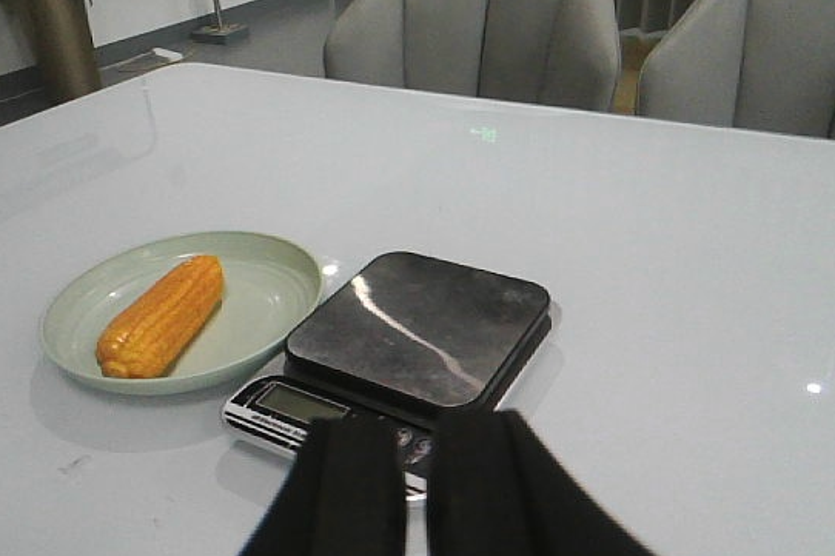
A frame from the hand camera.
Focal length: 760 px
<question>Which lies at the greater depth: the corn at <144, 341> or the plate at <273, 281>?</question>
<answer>The plate.</answer>
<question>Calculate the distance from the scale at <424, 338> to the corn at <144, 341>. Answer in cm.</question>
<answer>17.9 cm.</answer>
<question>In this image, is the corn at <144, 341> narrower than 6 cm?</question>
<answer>Yes.</answer>
